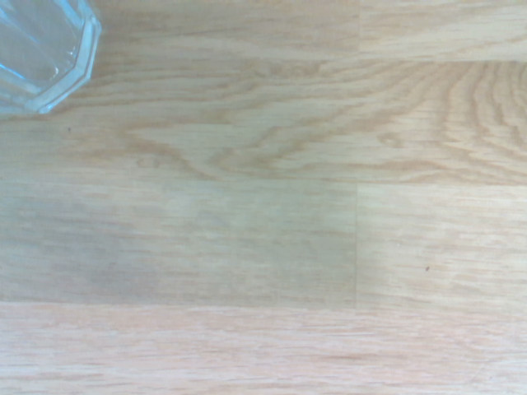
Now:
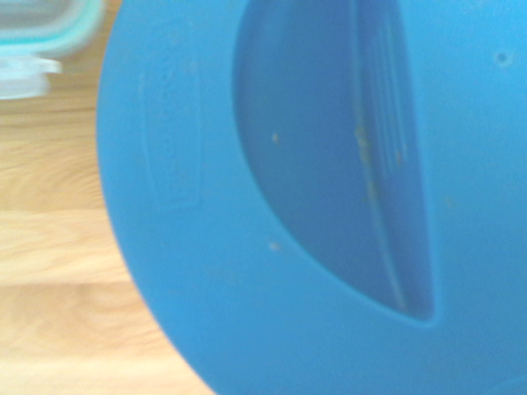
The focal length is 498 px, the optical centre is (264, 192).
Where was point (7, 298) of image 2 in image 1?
[452, 95]
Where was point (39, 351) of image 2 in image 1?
[504, 181]
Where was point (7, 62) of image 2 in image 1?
out of view
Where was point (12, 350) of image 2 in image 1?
[462, 176]
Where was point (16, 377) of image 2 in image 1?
[468, 218]
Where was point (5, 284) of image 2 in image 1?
[447, 72]
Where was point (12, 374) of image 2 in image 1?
[463, 212]
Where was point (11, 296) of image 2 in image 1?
[457, 92]
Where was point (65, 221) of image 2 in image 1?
out of view
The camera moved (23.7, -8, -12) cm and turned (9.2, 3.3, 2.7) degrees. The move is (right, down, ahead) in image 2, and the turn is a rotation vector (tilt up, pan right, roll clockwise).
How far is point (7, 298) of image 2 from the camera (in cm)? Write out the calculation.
Match in image 1: (452, 95)
Lens distortion: small
Without the rotation = (452, 95) rotated by (-9.2, -3.3, -2.7) degrees = (414, 170)
Parallax in x = 414 - 7 = 407 px
Pixels from centre = 414 - 264 = 150 px
Depth = (focal length * move right - pixels from centre * move ahead) / parallax = (498 * 23.7 - 150 * (-12)) / 407 = (11802.6 - (-1800)) / 407 = 13602.6 / 407 = 33.4 cm
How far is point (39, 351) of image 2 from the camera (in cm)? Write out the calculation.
Match in image 1: (504, 181)
Lens distortion: small
Without the rotation = (504, 181) rotated by (-9.2, -3.3, -2.7) degrees = (472, 250)
Parallax in x = 472 - 39 = 433 px
Pixels from centre = 472 - 264 = 208 px
Depth = (focal length * move right - pixels from centre * move ahead) / parallax = (498 * 23.7 - 208 * (-12)) / 433 = (11802.6 - (-2496)) / 433 = 14298.6 / 433 = 33.0 cm
